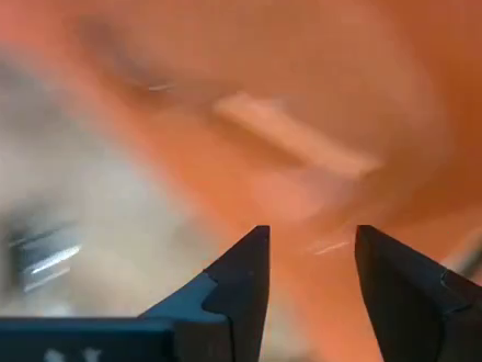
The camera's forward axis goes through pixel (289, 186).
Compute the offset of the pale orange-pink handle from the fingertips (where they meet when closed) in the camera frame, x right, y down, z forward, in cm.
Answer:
(-0.9, -5.2, 14.3)
